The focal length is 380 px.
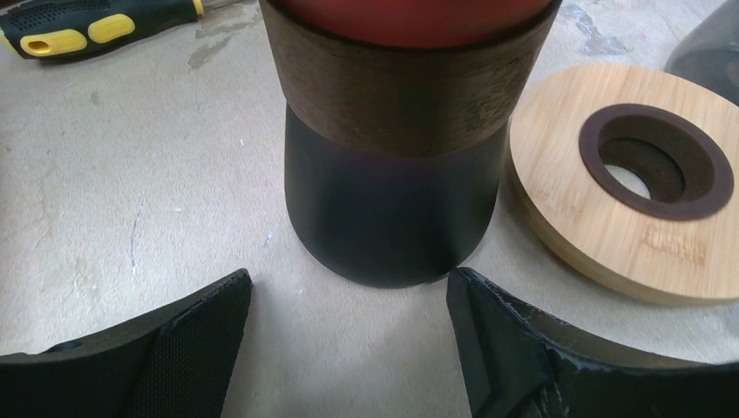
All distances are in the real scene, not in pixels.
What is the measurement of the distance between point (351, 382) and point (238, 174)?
10.7cm

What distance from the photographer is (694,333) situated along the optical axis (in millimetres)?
145

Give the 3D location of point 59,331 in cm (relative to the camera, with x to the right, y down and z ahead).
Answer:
(-12.0, 4.5, 14.1)

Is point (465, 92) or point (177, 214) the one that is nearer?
point (465, 92)

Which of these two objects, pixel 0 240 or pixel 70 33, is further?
pixel 70 33

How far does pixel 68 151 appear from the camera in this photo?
0.184 meters

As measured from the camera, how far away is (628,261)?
133mm

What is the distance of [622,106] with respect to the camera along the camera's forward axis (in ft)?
0.555

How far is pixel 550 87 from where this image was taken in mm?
176

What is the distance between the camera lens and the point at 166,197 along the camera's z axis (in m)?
0.172

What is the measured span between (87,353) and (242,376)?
0.250 feet

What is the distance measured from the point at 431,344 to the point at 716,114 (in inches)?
6.56

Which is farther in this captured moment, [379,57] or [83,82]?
[83,82]

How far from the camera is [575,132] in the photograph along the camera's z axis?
16.2cm

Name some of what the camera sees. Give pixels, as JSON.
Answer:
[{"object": "wooden ring", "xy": [646, 183]}]

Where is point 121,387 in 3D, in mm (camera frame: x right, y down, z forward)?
(-46, 32, 67)

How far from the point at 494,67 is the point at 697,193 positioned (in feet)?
0.430

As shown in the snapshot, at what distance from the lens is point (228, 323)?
120 mm
